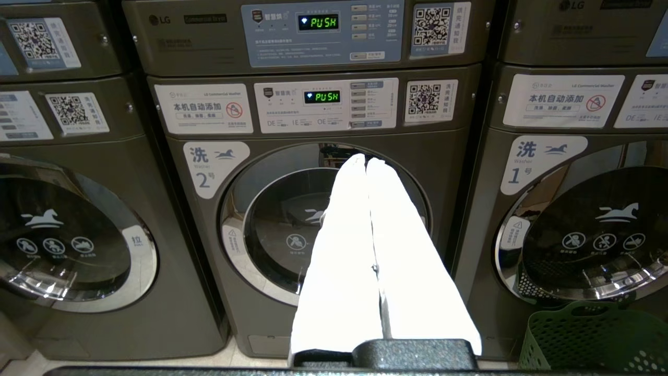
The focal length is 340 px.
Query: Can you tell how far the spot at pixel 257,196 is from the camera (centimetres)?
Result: 81.4
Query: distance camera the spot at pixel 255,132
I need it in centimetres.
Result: 70.9
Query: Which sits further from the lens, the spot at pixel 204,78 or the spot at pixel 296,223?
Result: spot at pixel 296,223
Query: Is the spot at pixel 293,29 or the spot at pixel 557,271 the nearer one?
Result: spot at pixel 293,29
